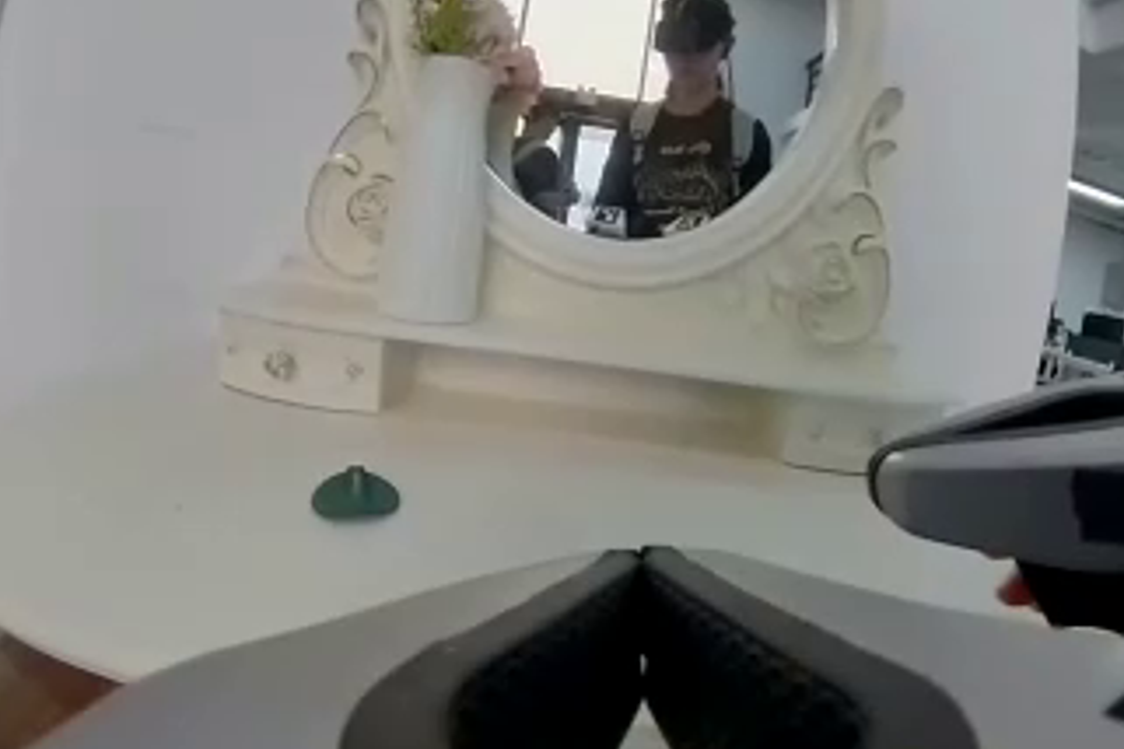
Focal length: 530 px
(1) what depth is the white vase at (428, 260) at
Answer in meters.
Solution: 0.447 m
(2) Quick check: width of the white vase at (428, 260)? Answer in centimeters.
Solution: 7.9 cm
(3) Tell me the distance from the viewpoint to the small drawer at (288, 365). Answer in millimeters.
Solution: 425 mm
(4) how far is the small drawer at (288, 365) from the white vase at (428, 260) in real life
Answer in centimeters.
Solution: 16.2 cm
